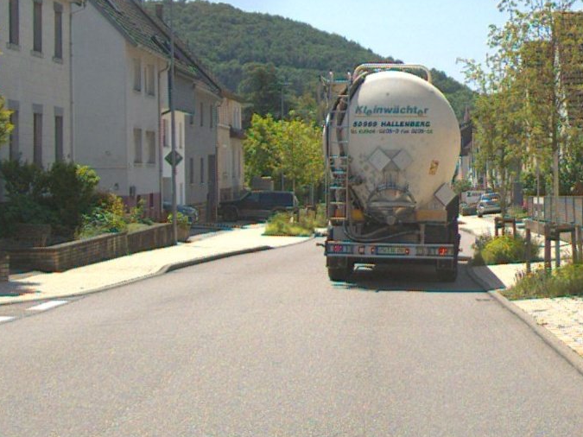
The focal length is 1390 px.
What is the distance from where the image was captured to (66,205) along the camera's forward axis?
3864 centimetres

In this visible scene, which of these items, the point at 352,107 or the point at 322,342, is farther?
the point at 352,107

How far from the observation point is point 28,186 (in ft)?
120

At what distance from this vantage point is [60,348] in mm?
14404

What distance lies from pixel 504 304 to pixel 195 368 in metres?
8.64

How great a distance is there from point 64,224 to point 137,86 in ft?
71.4

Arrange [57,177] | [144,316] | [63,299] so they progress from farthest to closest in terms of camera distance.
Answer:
1. [57,177]
2. [63,299]
3. [144,316]

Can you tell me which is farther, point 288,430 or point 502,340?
point 502,340

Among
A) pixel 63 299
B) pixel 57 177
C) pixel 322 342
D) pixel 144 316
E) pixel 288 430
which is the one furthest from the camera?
pixel 57 177

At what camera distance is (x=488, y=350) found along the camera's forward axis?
45.8 feet

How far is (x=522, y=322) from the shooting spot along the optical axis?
671 inches

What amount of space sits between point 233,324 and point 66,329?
1.93m

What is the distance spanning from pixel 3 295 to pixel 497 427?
13.9m

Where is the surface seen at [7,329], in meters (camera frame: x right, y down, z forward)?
(-3.26, 1.22, 16.60)

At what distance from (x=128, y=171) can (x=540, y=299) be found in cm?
3535

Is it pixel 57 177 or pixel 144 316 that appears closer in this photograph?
pixel 144 316

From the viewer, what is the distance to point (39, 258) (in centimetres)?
2874

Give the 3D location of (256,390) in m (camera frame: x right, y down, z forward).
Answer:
(-0.26, 1.29, 11.06)

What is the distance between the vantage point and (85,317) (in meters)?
18.3

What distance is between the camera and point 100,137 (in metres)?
54.2

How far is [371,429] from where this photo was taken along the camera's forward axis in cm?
919

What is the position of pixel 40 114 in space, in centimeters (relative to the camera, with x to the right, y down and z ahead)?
(-707, -282, 4054)

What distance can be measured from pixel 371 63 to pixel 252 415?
1597 centimetres
